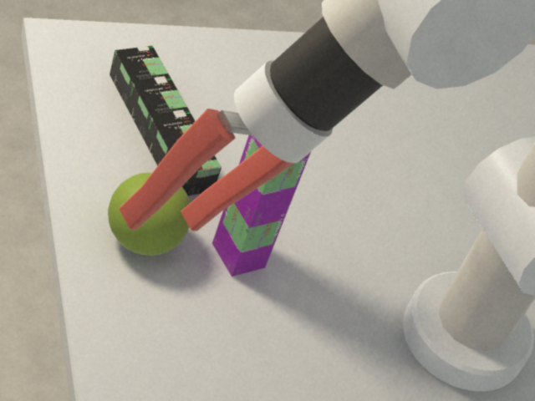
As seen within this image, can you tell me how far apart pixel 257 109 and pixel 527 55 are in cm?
89.7

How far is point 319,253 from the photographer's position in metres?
1.332

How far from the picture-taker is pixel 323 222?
136.4cm

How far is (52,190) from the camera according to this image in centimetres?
129.7

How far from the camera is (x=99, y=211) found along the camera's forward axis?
1.294 metres

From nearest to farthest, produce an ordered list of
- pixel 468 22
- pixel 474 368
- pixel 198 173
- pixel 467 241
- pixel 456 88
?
pixel 468 22
pixel 474 368
pixel 198 173
pixel 467 241
pixel 456 88

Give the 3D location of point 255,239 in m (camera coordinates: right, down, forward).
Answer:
(-0.012, 0.039, 1.245)

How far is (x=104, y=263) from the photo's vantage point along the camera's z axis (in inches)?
49.19

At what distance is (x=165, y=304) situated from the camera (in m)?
1.234

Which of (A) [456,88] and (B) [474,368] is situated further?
(A) [456,88]

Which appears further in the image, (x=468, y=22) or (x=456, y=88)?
(x=456, y=88)

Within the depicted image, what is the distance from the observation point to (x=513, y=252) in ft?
3.671

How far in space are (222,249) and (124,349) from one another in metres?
0.160

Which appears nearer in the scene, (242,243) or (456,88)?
(242,243)

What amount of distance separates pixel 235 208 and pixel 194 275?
0.084 m

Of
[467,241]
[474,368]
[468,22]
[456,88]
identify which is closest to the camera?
[468,22]

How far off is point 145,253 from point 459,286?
31.0 centimetres

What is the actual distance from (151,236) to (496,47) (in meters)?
0.505

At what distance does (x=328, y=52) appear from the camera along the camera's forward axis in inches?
32.53

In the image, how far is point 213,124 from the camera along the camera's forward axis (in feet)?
2.746

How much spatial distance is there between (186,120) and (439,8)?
0.632 meters

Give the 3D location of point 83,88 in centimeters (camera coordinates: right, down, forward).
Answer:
(-20.7, -12.5, 141.0)

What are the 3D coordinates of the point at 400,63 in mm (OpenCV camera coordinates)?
(87, -89, 816)
